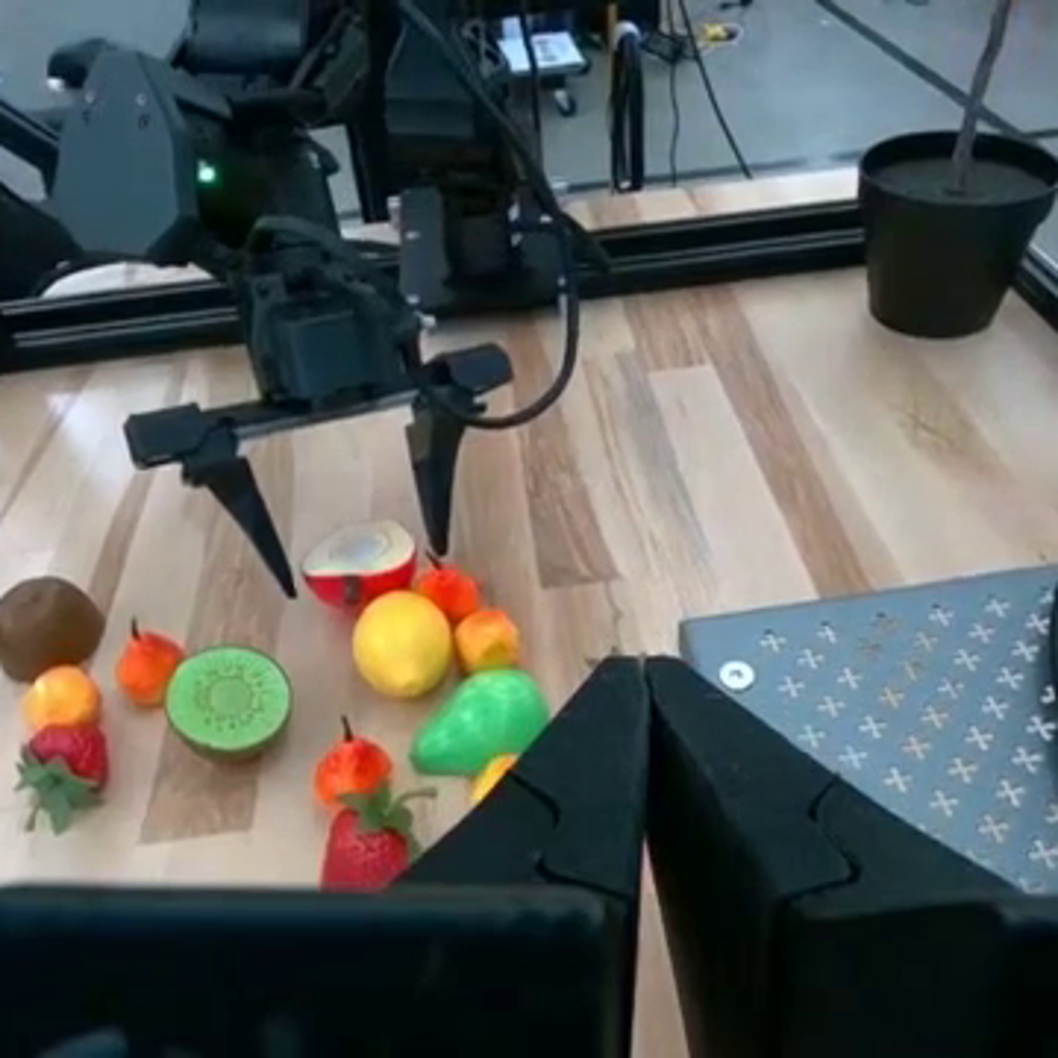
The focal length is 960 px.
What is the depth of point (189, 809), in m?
0.40
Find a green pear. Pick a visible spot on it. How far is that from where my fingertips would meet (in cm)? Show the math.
Where the fingertips would meet: at (645, 696), depth ≈ 10.9 cm
Green pear: at (483, 724), depth ≈ 39.4 cm
Forward = object depth − fingertip depth = 39.4 − 10.9 = 28.5 cm
Right of the fingertips ≈ -3.9 cm
Down from the fingertips ≈ 6.0 cm
Total distance = √(forward² + right² + down²) = √(28.5² + (-3.9)² + 6.0²) = 29.4 cm
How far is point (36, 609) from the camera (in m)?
0.45
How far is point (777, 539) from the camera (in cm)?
49.4
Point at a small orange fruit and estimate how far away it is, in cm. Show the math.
Position in the image: (60, 700)
Edge pixels: (21, 701), (97, 692)
Size in the image = √((97 − 21)² + (701 − 692)²) = 77 px
Physical size ≈ 3.1 cm
Distance from the camera = focal length × physical size ÷ size in the image = 960 × 3.1 ÷ 77 = 38.6 cm
